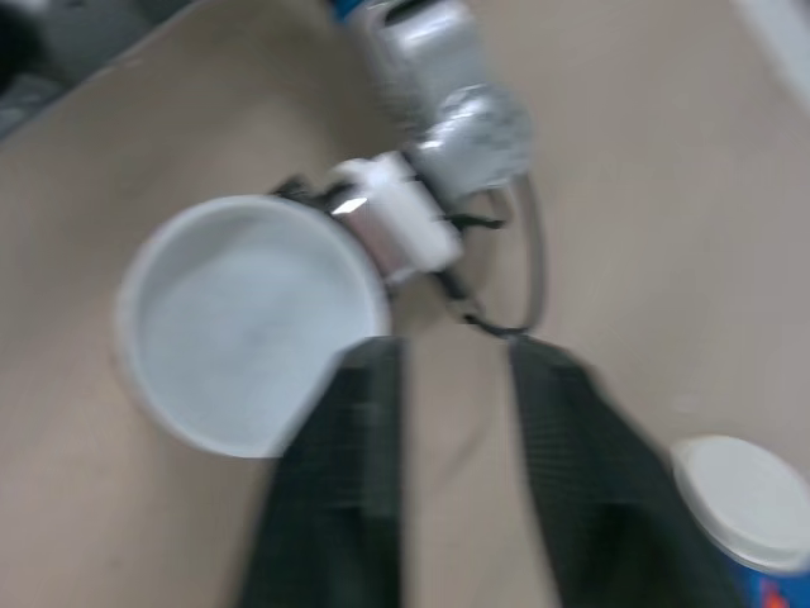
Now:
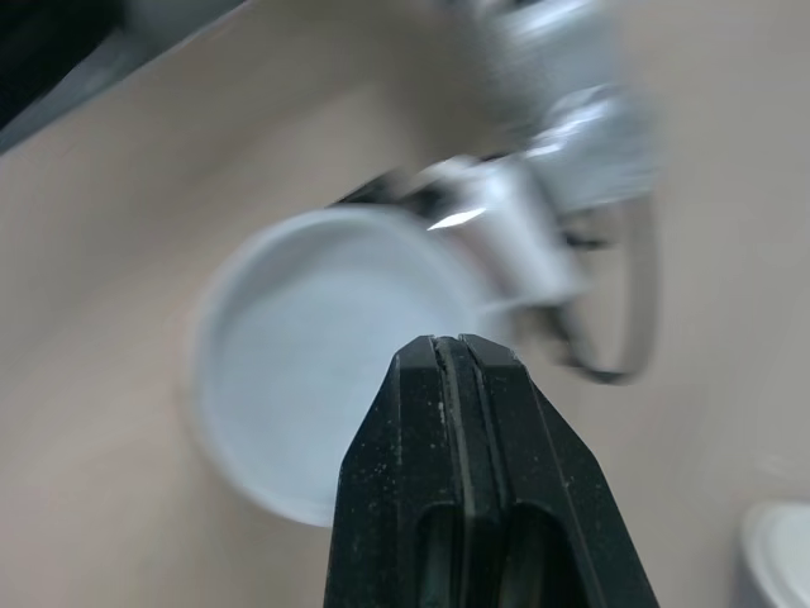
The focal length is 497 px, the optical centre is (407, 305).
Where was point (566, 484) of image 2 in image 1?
on the gripper
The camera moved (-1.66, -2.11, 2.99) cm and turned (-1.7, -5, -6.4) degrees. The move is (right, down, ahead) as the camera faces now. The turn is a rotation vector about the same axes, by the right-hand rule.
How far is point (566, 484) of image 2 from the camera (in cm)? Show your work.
Match in image 1: it moves with the camera, so can't triangulate
Depth: about 6.0 cm
